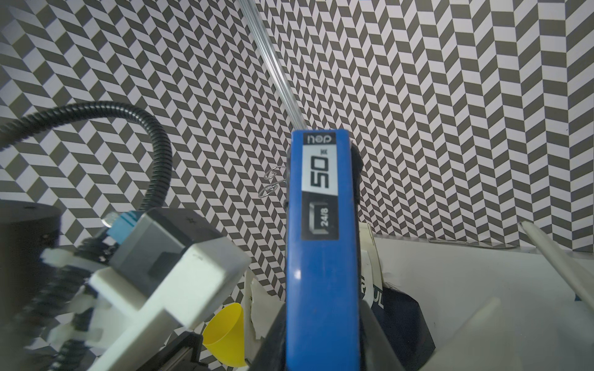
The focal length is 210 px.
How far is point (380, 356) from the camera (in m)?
0.063
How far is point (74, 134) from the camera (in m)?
0.375
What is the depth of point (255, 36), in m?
0.600
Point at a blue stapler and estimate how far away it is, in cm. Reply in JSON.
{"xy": [321, 257], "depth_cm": 6.9}
